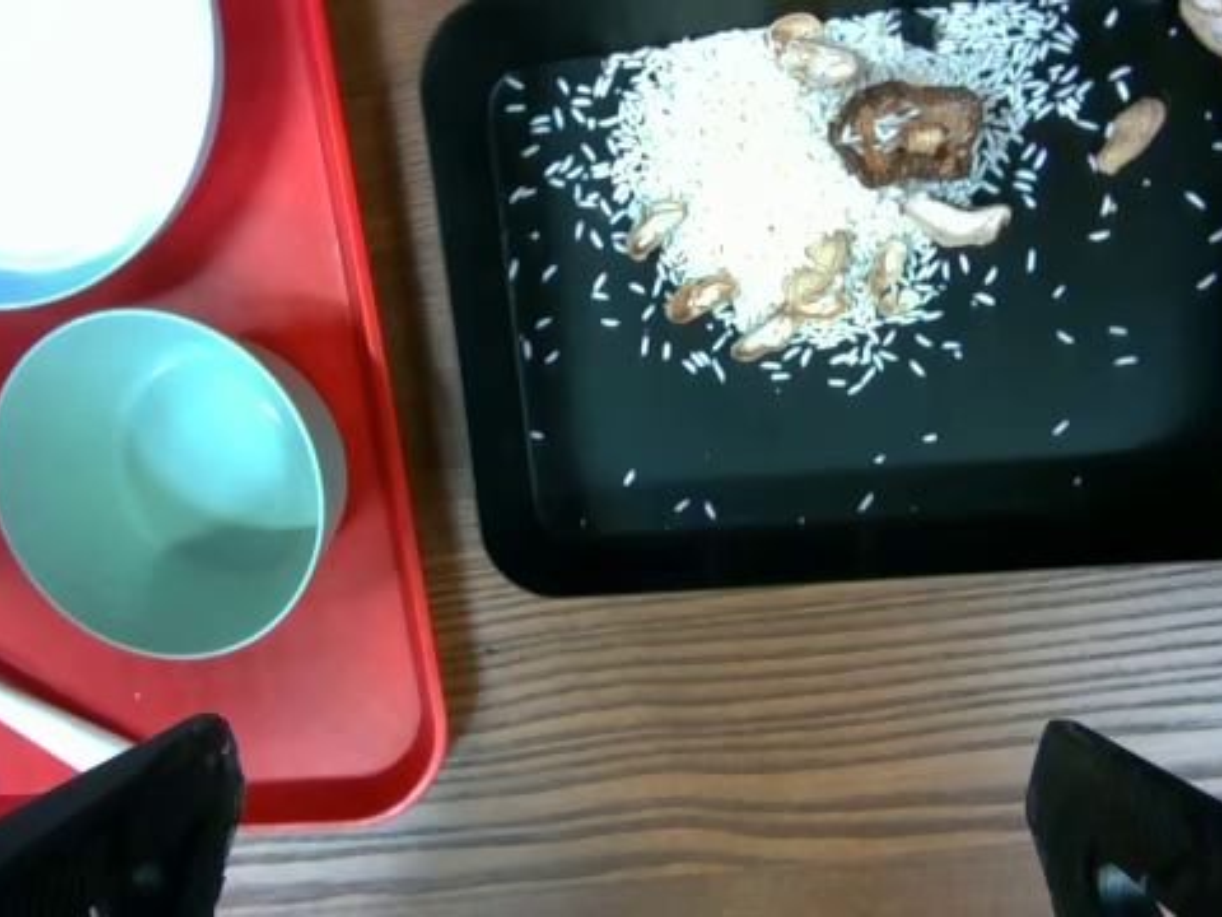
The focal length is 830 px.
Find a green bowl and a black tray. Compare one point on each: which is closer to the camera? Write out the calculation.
Green bowl: pixel (169, 462), depth ≈ 31.8 cm
Black tray: pixel (1210, 467), depth ≈ 27.9 cm
Depths: 27.9 < 31.8
Answer: black tray
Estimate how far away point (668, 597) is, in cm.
31.3
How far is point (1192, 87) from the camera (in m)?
0.257
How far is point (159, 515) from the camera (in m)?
0.322
